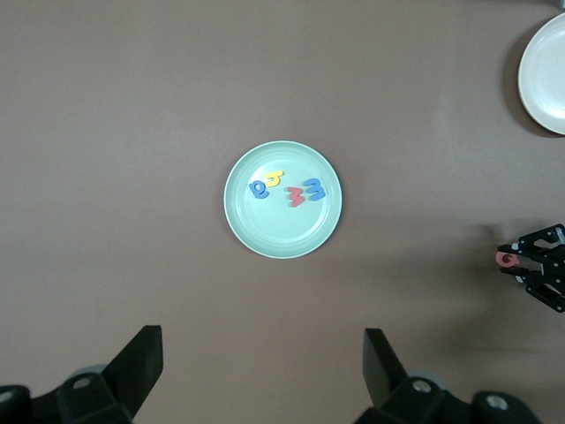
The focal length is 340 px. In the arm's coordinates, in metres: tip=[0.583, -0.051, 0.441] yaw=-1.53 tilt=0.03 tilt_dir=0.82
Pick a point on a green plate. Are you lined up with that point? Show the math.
Green plate: pixel (281, 223)
Spot straight below the gripper: (284, 234)
Offset right in the image ≈ -0.006 m
Offset up in the image ≈ 0.019 m
Image right, in the arm's axes = (cos(yaw), sin(yaw)) = (cos(-1.53), sin(-1.53)) = (0.041, -0.999)
Image up, in the arm's axes = (-sin(yaw), cos(yaw)) = (0.999, 0.041)
Move = offset right * image right + offset up * image up = -0.006 * (0.041, -0.999) + 0.019 * (0.999, 0.041) = (0.019, 0.007) m
Goal = tip + move = (0.583, -0.051) + (0.019, 0.007) = (0.602, -0.044) m
Length of the move = sqrt(0.019^2 + 0.007^2) = 0.02025 m
Lined up (within 0.02 m)? 0.02025 >= 0.02, so no
